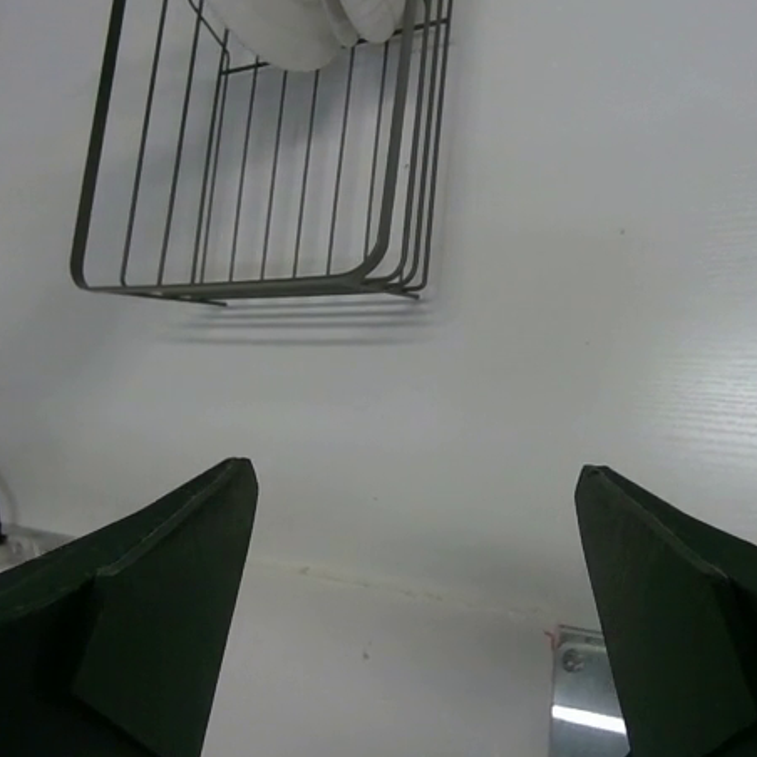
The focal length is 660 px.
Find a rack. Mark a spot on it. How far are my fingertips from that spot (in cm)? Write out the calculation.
Where the fingertips would meet: at (410, 479), depth ≈ 14.9 cm
Rack: at (245, 178), depth ≈ 53.7 cm
Ahead = object depth - fingertip depth = 53.7 - 14.9 = 38.8 cm
Right of the fingertips ≈ -14.2 cm
Down from the fingertips ≈ -18.9 cm
Straight-line distance = sqrt(ahead^2 + right^2 + down^2) = sqrt(38.8^2 + (-14.2)^2 + (-18.9)^2) = 45.4 cm
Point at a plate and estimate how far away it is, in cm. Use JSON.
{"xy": [273, 10], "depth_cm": 38.9}
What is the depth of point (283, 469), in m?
0.487
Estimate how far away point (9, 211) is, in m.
0.683
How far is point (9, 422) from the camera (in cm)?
63.4
